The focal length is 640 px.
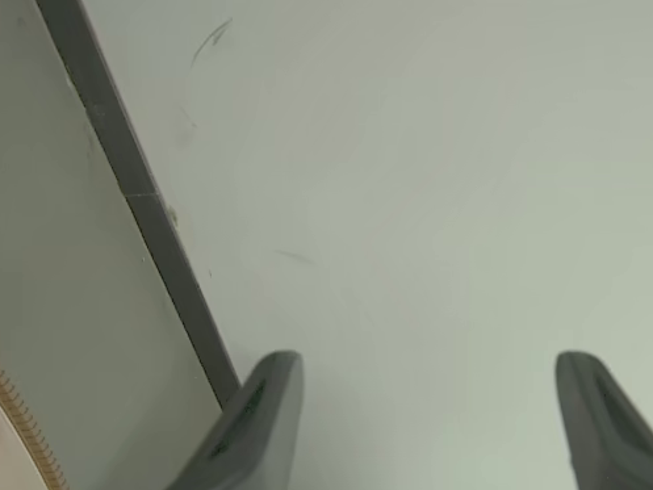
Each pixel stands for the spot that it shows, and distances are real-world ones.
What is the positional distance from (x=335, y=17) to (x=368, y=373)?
1.600ft

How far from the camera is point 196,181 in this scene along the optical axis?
850 mm

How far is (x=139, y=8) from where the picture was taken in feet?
2.48

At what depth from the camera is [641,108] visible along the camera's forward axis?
2.155 feet

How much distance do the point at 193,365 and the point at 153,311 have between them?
4.93 inches

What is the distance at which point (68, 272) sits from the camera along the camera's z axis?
781mm

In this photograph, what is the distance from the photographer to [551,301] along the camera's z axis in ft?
2.61

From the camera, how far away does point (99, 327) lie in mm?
819

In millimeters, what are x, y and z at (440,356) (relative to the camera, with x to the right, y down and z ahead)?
(161, 157, 885)

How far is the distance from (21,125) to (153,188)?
17.1 cm

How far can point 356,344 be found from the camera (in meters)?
0.92

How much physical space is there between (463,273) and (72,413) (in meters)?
0.49

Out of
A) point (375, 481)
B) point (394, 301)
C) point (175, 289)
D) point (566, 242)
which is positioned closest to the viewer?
point (566, 242)

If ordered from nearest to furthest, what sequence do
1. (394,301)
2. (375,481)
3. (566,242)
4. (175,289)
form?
(566,242) < (394,301) < (175,289) < (375,481)

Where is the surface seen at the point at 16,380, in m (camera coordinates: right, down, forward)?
(-0.312, 0.140, 0.694)

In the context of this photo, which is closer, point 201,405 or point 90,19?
point 90,19

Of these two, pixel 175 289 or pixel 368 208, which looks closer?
pixel 368 208

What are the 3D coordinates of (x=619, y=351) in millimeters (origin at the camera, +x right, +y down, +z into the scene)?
(394, 141, 802)

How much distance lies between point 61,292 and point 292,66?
359 mm

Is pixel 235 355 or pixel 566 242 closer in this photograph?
pixel 566 242

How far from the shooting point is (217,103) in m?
0.79

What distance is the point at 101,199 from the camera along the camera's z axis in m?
0.84

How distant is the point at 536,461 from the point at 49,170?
0.77 meters
